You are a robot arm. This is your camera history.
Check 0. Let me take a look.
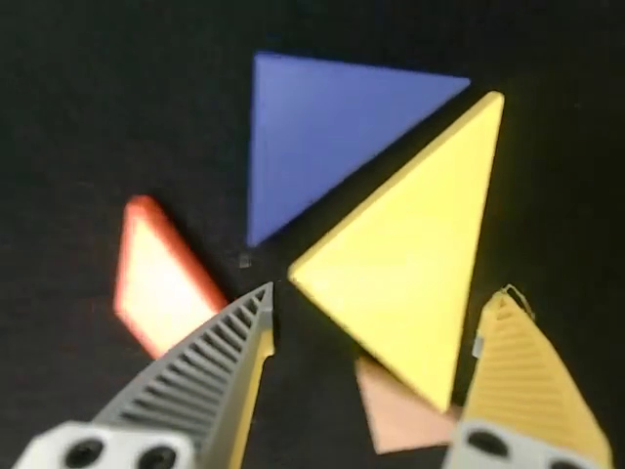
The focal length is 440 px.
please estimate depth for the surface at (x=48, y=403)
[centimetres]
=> 15.1cm.
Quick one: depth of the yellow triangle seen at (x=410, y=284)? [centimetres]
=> 12.3cm.
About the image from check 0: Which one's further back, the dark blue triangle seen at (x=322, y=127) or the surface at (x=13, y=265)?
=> The surface at (x=13, y=265).
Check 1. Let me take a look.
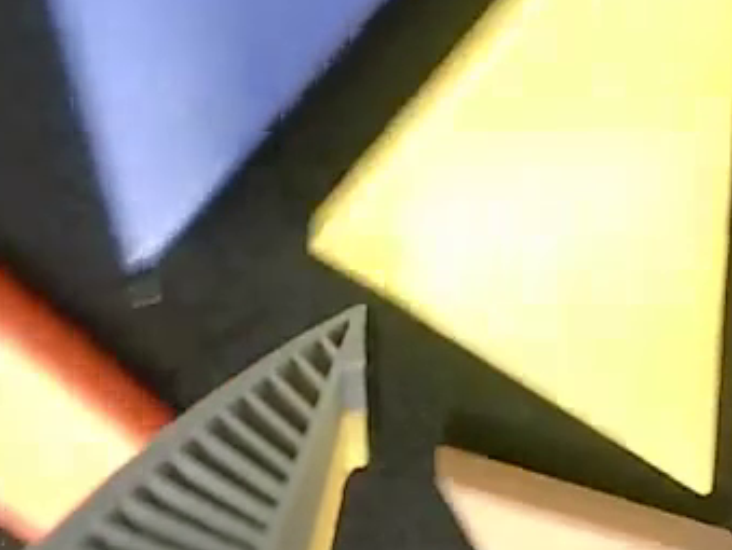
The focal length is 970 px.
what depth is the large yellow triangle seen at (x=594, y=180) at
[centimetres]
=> 11.4cm.
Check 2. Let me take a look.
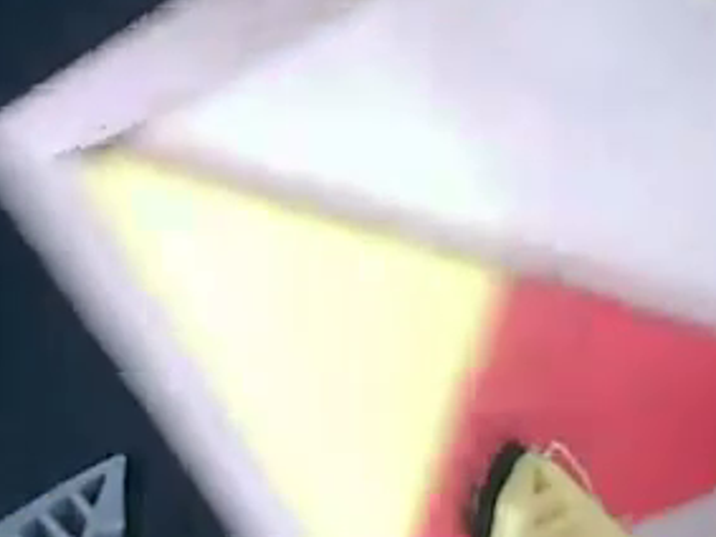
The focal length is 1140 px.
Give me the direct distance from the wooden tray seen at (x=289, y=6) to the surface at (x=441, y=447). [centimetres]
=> 8.0cm.
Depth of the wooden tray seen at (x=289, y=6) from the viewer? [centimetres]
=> 18.8cm.
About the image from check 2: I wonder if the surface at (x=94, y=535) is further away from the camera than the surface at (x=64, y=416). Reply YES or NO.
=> NO.
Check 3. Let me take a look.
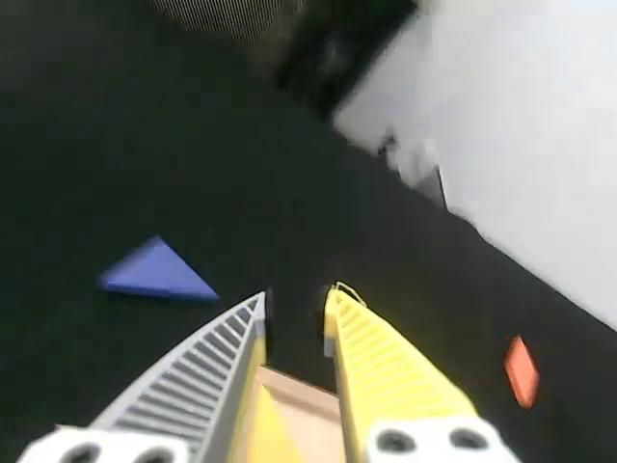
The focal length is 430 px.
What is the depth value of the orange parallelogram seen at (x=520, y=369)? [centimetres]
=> 41.5cm.
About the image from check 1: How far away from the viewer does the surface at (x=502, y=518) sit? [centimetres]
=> 14.4cm.
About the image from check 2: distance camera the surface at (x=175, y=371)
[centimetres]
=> 19.9cm.
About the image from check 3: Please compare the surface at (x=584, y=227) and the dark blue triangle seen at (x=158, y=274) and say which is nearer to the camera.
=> The dark blue triangle seen at (x=158, y=274).
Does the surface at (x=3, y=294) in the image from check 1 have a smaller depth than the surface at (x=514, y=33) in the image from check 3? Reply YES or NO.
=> YES.
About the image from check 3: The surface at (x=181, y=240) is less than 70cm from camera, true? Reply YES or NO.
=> YES.
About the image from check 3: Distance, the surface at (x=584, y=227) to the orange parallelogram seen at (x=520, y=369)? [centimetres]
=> 58.0cm.
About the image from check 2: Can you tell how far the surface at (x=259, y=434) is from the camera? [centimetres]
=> 20.2cm.
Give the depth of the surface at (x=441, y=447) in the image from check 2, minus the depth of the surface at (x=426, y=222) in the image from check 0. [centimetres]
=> 8.8cm.
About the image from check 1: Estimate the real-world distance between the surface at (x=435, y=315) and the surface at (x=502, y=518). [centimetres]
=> 3.7cm.
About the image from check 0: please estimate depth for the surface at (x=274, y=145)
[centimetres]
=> 10.5cm.
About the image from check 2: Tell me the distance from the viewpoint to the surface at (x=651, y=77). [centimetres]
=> 19.6cm.
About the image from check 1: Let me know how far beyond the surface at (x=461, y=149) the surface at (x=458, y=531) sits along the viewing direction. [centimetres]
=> 4.4cm.
